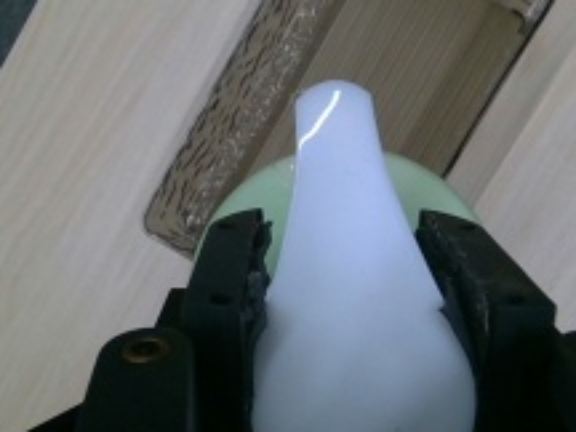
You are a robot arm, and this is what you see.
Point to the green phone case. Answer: There isn't a green phone case in this view.
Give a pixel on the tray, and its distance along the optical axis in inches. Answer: (260, 84), 17.1 inches
